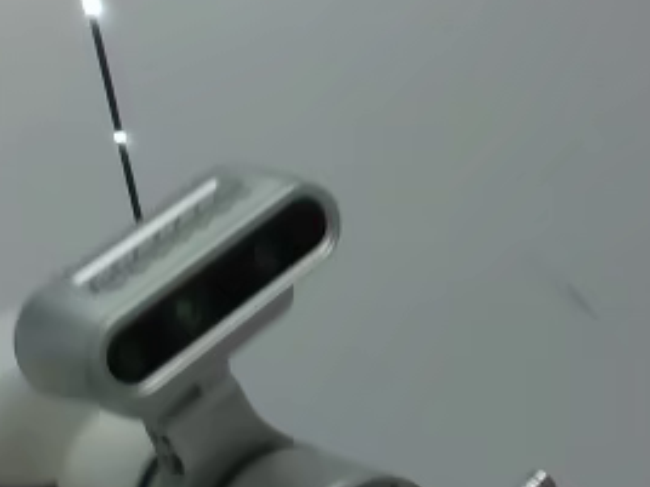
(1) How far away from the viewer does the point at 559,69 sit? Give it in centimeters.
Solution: About 89.2 cm from the camera.
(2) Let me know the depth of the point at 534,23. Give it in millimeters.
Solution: 896 mm from the camera.
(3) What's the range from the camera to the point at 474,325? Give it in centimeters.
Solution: 84.9 cm or so.
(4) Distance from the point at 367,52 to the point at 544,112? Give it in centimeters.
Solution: Somewhere around 11.3 cm.
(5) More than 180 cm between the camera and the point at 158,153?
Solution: No.
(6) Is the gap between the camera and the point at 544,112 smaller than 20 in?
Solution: No.
